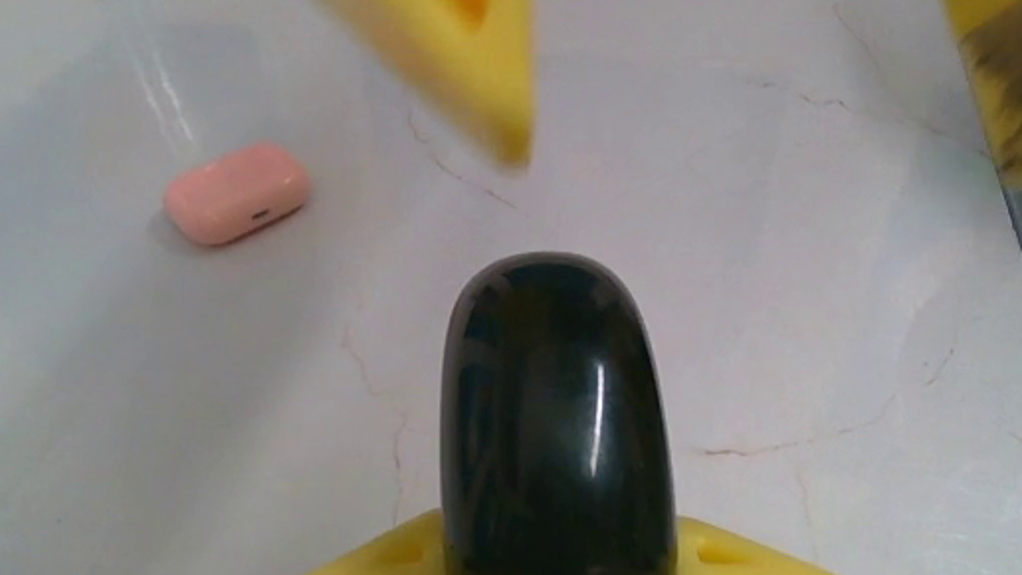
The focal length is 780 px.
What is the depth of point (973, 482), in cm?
25.2
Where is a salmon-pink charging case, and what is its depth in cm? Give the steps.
Pixel: (236, 193)
Opposite edges: (173, 222), (302, 167)
Size in pixels = √((302 - 173)² + (222 - 167)²) = 140 px
Physical size ≈ 6.0 cm
Distance = focal length · physical size / size in pixels = 780 · 6.0 / 140 = 33.4 cm
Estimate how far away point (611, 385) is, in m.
0.065
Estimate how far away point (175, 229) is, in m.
0.353
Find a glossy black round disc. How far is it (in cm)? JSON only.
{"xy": [557, 492], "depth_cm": 6.0}
